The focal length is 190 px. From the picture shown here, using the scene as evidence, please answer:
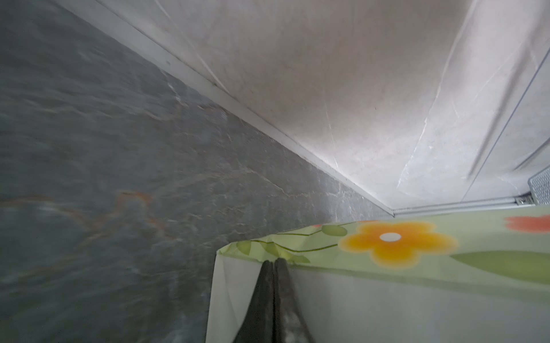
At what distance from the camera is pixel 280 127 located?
0.215m

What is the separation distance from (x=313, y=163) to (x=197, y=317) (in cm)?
20.0

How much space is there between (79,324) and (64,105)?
0.081m

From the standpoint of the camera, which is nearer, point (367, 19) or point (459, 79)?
point (367, 19)

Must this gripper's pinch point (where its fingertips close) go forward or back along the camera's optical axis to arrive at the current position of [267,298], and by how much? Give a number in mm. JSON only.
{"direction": "back", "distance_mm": 26}

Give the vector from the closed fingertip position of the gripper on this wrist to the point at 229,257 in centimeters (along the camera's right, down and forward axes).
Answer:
(-2.6, 0.1, 1.9)

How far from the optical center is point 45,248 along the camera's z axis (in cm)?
6.9

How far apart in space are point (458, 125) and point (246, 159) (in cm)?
28.7

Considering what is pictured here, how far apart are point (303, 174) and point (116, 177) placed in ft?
0.586

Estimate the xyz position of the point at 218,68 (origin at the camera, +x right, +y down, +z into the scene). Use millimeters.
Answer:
(-46, -72, 158)

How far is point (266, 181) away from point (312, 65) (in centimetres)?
10.1

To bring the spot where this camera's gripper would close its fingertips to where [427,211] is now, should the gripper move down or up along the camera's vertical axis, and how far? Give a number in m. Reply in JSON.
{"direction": "down", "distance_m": 0.146}

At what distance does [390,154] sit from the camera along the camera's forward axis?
1.073 ft

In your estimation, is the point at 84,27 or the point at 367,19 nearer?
the point at 84,27

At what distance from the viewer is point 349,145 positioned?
294 millimetres

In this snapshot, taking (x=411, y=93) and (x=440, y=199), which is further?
(x=440, y=199)

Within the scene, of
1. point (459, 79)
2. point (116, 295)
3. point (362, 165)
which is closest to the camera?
point (116, 295)

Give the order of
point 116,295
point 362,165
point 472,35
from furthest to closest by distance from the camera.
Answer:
point 362,165
point 472,35
point 116,295

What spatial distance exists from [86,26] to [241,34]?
84 mm

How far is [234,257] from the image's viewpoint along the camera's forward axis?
11.0 centimetres

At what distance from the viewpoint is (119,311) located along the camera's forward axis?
80 millimetres

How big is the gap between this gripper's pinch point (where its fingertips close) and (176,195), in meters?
0.066

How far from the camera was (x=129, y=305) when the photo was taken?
8.3 centimetres

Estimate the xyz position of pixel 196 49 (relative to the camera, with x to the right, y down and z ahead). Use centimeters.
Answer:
(-5.8, -7.9, 14.3)

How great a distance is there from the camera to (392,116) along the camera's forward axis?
0.233 m

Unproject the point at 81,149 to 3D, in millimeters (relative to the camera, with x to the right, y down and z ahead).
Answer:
(-83, -5, 83)

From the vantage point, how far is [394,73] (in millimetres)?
173
